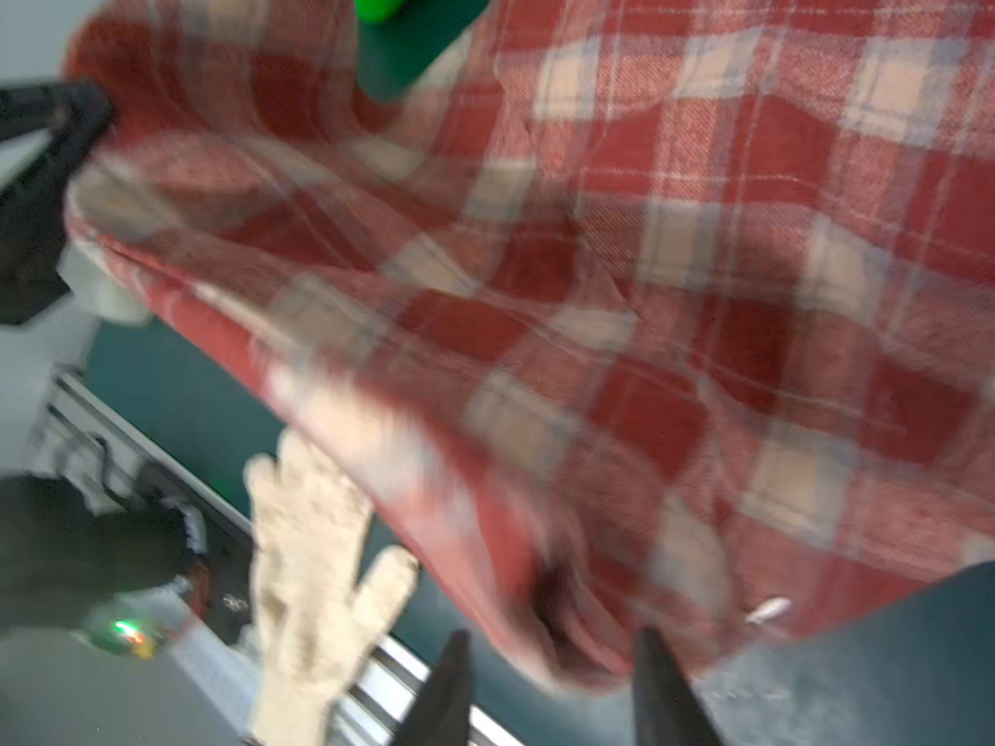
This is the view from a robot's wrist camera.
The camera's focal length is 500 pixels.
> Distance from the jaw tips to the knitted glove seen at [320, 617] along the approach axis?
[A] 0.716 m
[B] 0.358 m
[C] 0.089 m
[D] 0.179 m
D
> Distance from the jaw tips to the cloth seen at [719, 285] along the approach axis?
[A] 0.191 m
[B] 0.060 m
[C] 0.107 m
A
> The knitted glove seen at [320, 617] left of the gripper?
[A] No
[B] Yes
B
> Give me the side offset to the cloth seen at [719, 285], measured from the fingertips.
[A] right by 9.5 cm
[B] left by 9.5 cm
A
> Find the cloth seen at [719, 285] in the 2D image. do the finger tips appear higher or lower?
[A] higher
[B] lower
B
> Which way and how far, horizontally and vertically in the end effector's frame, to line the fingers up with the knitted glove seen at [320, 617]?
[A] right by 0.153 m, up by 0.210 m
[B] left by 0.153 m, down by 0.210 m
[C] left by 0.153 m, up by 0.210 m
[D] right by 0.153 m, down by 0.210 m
B
